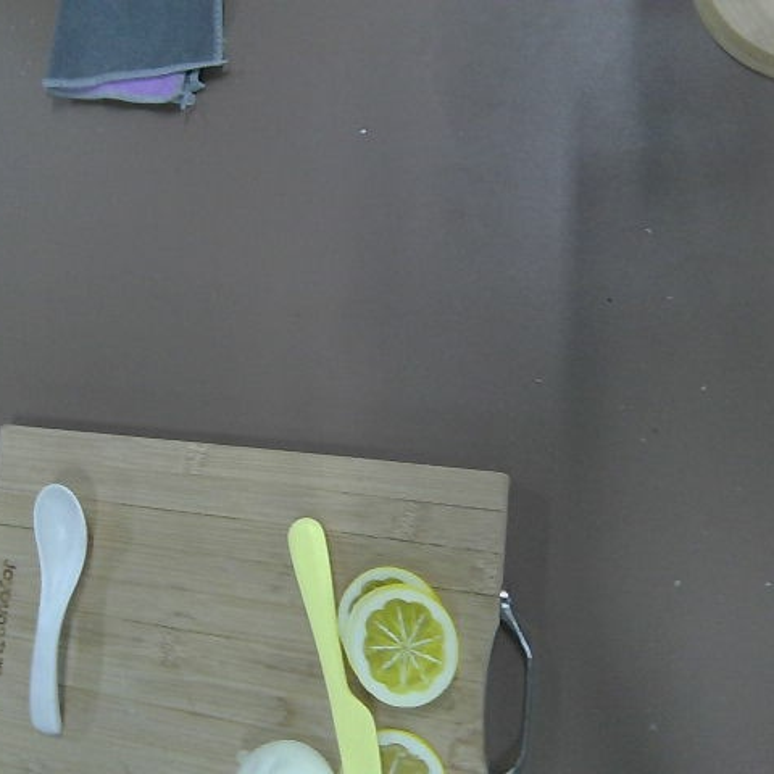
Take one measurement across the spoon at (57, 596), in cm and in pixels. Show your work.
True span: about 14.6 cm
Opposite edges: (54, 734), (61, 486)
Span in the image = sqrt((61 - 54)^2 + (734 - 486)^2) = 248 px
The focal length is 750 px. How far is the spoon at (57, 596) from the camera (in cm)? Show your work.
Distance from the camera = focal length * true span / span in the image = 750 * 14.6 / 248 = 44.2 cm
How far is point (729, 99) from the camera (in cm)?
41.3
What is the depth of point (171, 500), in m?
0.449
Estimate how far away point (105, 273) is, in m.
0.501
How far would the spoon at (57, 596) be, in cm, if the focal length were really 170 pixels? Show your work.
Distance from the camera = focal length * true span / span in the image = 170 * 14.6 / 248 = 10.0 cm
